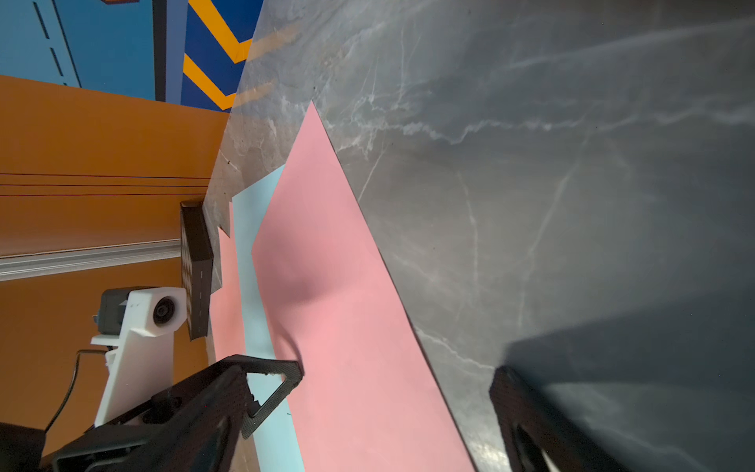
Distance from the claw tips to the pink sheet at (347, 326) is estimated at 8.4 cm.
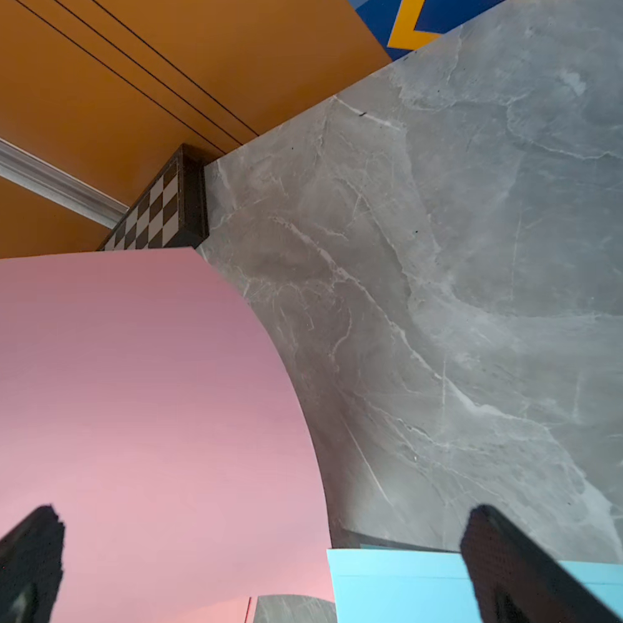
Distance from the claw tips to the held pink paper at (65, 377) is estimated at 15.0 cm.
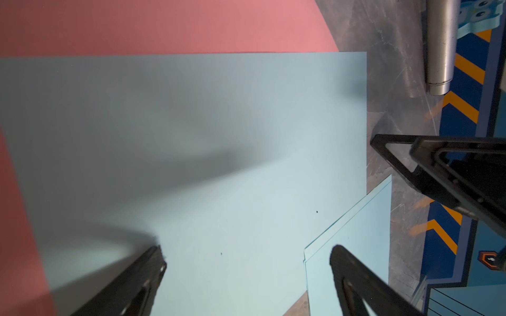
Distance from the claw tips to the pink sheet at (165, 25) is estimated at 11.8 cm.
